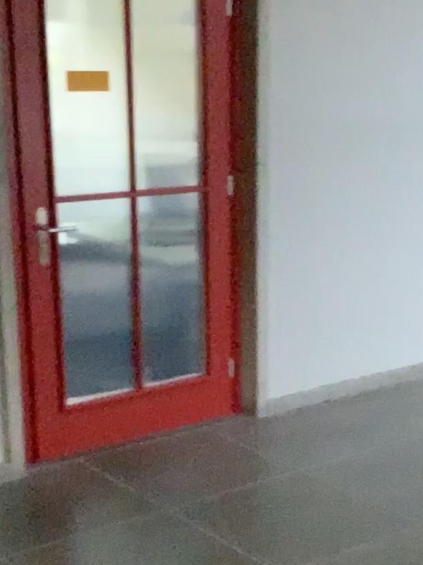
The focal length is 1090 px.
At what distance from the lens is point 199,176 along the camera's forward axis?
4891mm

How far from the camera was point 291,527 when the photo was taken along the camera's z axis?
393 centimetres

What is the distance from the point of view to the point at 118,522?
3990mm

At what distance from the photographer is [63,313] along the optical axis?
4.68 meters

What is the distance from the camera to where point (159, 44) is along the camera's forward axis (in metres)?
4.74

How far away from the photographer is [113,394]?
488 centimetres

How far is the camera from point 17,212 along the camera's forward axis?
4.39 m
